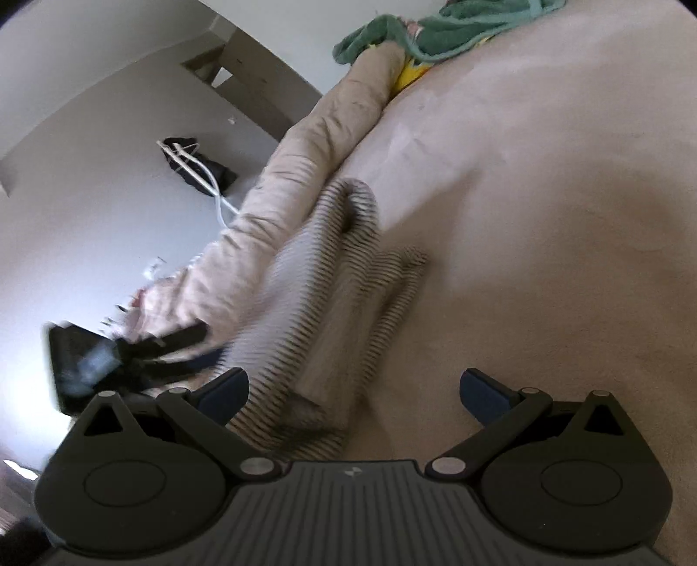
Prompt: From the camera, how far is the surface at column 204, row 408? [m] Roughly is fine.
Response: Approx. 0.09 m.

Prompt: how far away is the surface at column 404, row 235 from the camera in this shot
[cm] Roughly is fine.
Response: Approx. 32 cm.

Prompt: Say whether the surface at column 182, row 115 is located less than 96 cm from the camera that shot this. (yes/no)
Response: No.

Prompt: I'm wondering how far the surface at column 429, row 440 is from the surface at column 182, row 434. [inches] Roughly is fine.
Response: Approx. 5 in.

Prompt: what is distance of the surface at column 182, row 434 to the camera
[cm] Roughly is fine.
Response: Approx. 7 cm.

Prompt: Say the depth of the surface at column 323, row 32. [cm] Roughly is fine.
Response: Approx. 167 cm.

